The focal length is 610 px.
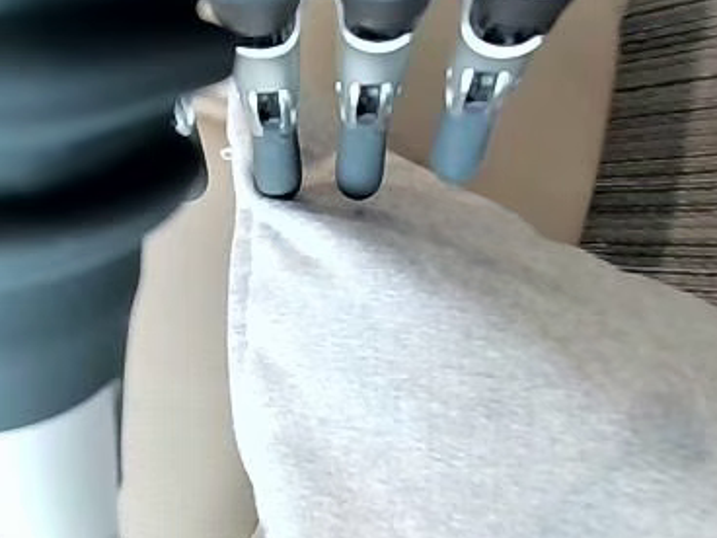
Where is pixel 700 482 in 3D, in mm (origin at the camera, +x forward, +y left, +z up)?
(166, -82, -53)

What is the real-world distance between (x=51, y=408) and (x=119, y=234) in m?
0.020

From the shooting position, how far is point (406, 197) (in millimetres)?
196

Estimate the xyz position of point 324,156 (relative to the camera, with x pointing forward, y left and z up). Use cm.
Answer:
(19.9, 1.1, 3.5)

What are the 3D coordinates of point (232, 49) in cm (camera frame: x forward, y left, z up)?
(6.7, 1.4, 2.3)

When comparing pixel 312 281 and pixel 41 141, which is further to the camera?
pixel 312 281

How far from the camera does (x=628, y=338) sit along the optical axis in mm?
187

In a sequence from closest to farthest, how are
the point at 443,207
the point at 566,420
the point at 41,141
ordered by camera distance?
the point at 41,141, the point at 566,420, the point at 443,207

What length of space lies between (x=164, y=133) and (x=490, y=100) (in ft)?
0.351

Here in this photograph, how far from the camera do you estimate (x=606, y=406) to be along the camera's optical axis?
16.8 cm

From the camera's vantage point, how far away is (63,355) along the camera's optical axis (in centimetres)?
5.9

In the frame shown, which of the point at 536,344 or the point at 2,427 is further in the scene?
the point at 536,344

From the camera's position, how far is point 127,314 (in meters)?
0.067

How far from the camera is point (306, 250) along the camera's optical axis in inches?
6.85

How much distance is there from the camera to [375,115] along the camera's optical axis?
152 millimetres

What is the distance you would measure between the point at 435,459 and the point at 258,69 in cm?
10.1

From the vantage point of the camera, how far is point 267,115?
14.0cm

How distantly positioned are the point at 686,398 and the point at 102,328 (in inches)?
6.46

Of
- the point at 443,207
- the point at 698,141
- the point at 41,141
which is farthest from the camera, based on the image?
the point at 698,141

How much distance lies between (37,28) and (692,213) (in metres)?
0.489

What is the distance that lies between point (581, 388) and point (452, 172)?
0.065 metres

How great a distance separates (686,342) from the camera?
0.195m

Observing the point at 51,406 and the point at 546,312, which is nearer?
the point at 51,406
